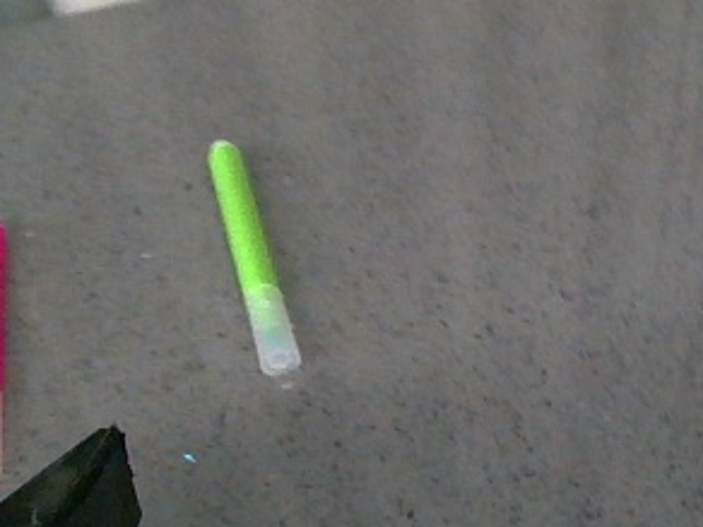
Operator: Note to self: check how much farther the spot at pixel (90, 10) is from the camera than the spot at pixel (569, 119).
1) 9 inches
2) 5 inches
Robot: 2
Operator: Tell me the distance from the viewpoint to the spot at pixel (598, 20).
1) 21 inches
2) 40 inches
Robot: 1
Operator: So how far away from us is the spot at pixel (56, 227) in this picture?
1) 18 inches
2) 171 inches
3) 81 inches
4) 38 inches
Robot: 1
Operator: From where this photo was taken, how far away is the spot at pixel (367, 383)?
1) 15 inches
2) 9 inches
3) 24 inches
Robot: 1
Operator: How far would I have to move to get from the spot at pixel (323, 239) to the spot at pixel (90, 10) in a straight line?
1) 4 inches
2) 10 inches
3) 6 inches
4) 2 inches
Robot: 2
